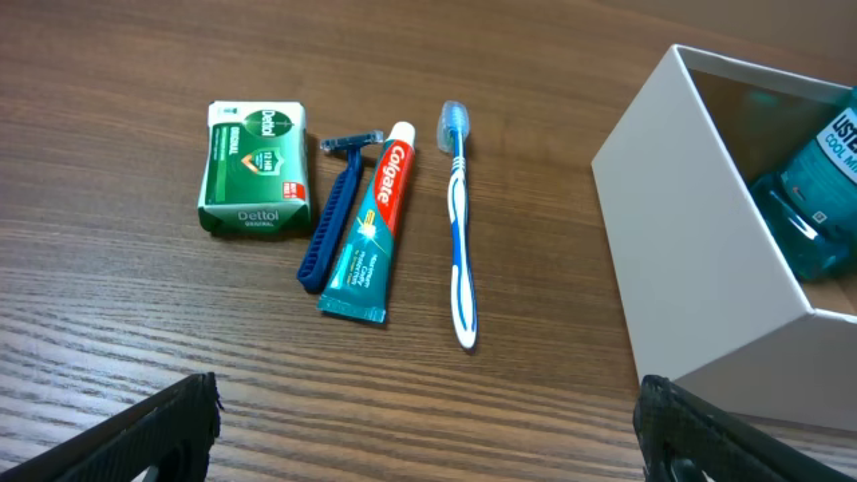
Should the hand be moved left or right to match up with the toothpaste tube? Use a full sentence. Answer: From the hand's current position, the toothpaste tube is to the left.
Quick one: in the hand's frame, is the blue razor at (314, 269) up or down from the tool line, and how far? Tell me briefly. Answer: Move the gripper 4.1 cm down.
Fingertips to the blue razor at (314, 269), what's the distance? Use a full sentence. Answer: Measured at the fingertips, my distance to the blue razor at (314, 269) is 14.8 cm.
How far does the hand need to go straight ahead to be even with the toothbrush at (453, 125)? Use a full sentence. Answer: The approach depth from the fingertips to the toothbrush at (453, 125) is about 23.9 cm.
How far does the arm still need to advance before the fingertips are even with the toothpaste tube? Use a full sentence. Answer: Projected onto the approach axis, the distance from the fingertips to the toothpaste tube comes to 12.2 cm.
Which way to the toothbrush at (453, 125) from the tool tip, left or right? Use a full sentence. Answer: In the photo, the toothbrush at (453, 125) is found to the right of the gripper.
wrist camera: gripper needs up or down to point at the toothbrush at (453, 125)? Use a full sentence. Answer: Going by the hand-eye camera, the hand must shift toward the toothbrush at (453, 125) up.
